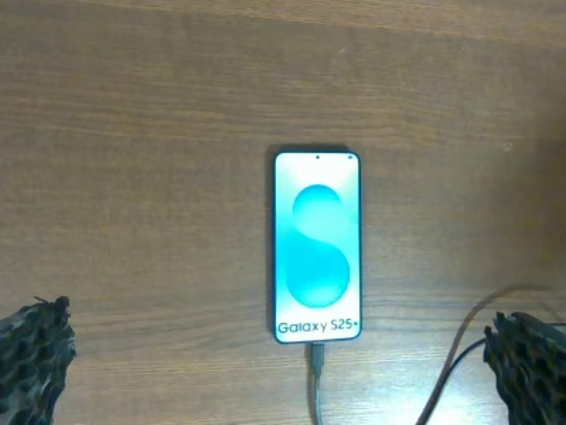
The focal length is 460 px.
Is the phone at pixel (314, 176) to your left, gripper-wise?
no

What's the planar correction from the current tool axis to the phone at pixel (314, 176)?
right 2.1 centimeters, down 10.3 centimeters

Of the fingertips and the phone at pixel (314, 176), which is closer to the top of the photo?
the phone at pixel (314, 176)

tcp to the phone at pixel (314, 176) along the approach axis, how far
27.6 centimeters

